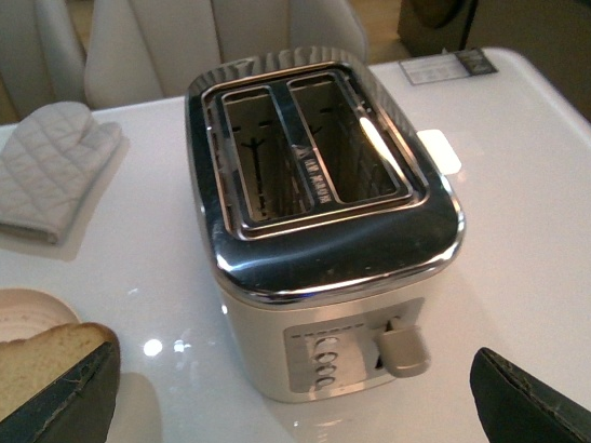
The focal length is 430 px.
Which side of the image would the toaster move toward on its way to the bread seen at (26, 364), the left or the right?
left
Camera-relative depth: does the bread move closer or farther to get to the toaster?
closer
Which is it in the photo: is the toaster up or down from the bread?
up
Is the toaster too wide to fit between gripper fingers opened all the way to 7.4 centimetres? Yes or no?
yes
